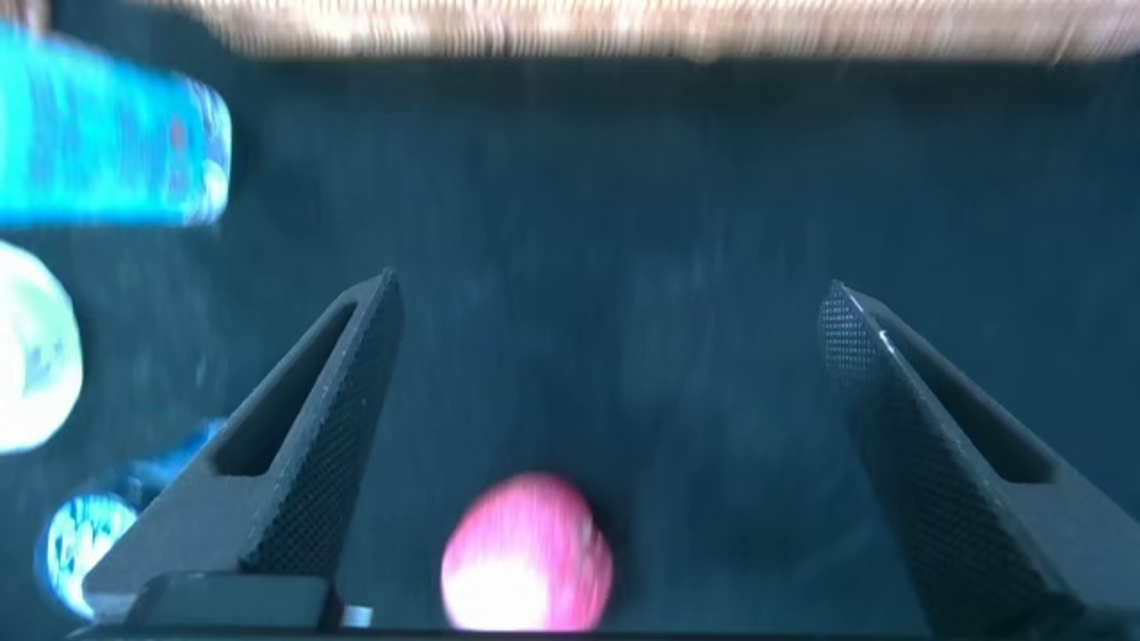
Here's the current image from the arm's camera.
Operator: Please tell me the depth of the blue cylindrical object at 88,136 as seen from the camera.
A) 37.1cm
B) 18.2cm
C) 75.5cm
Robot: B
